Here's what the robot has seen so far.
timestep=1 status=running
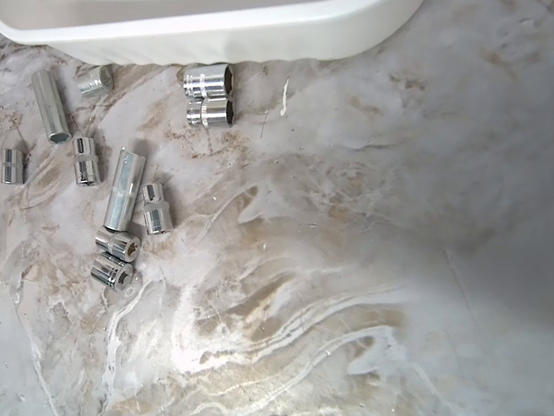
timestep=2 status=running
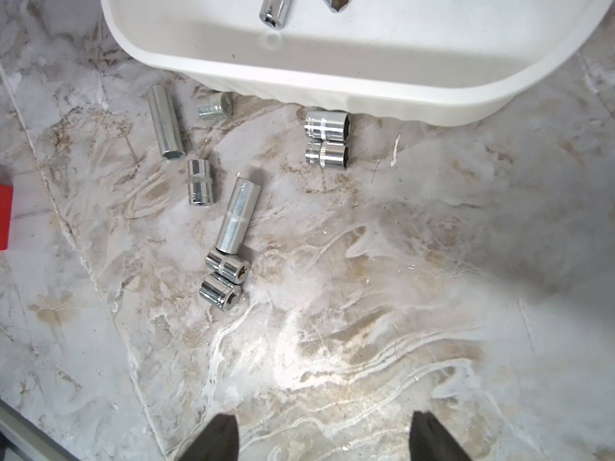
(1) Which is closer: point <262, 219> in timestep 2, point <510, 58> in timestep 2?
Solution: Point <510, 58> in timestep 2.
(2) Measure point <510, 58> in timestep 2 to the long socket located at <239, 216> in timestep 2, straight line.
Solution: About 18 centimeters.
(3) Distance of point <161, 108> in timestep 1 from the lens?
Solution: About 22 centimeters.
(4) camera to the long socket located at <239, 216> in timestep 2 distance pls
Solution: About 22 centimeters.
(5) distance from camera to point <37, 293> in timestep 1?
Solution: About 24 centimeters.
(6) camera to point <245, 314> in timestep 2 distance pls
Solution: About 23 centimeters.
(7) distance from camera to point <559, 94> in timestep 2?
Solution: About 17 centimeters.
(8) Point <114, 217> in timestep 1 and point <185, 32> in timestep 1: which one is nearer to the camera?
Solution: Point <185, 32> in timestep 1.
